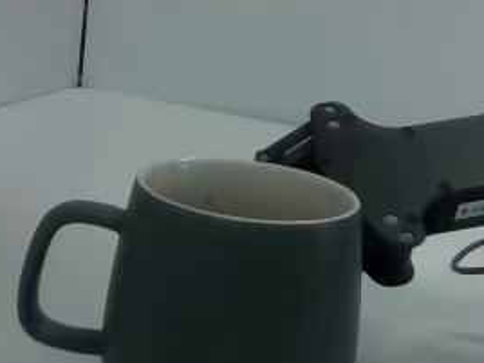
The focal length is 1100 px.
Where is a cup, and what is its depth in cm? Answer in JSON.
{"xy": [233, 327], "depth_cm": 36.0}
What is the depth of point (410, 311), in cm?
53.1
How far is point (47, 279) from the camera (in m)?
0.528
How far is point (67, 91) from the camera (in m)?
0.938
